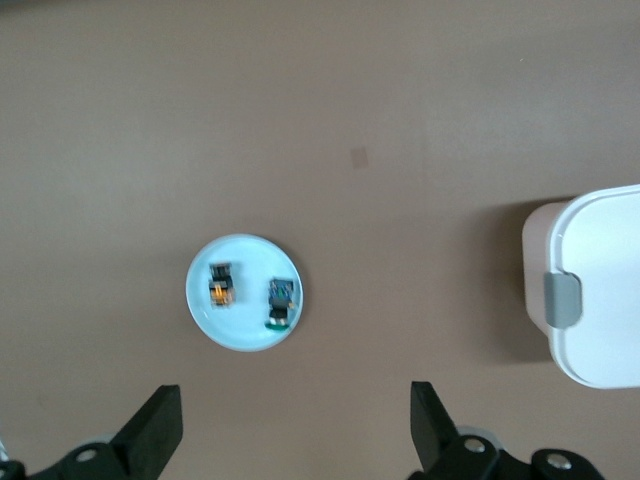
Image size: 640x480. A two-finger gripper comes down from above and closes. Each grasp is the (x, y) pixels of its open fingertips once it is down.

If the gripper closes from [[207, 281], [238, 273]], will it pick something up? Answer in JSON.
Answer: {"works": true}

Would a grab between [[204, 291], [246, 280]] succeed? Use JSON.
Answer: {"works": true}

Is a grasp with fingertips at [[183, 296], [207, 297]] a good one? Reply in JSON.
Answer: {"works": true}

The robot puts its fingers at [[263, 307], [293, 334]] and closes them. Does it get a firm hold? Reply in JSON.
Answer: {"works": true}

